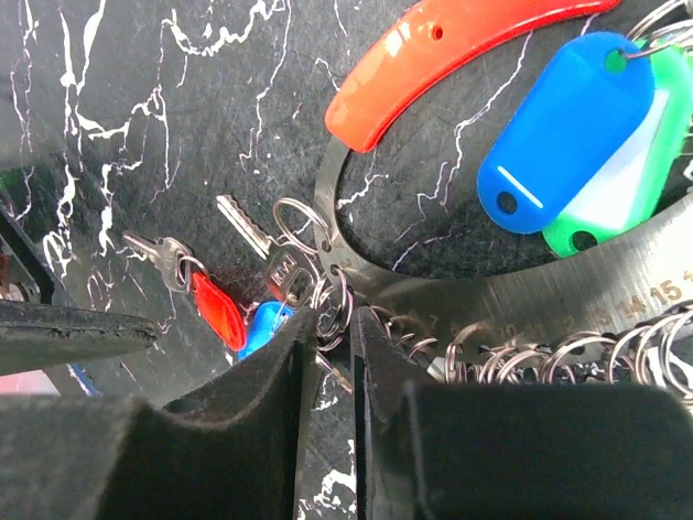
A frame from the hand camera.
(1) Suppose another picture is butted against this photo's right edge. Is the red handle seen at 461,46 nearer that shared border than the opposite edge?
Solution: yes
(2) To slide the red handle seen at 461,46 toward the centre of the photo, which side of it should you push on, left or right?
Solution: right
